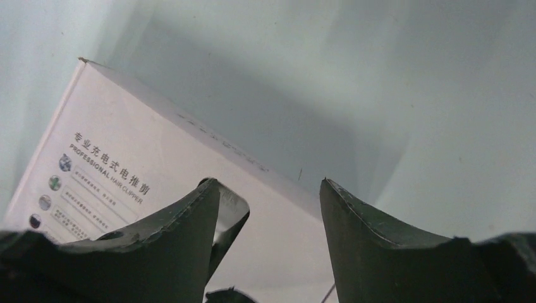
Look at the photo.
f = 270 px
Question: I'm aiming for the box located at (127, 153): left or right from here?
Answer: left

Question: distance from camera to the box in mm? Number only.
Answer: 211

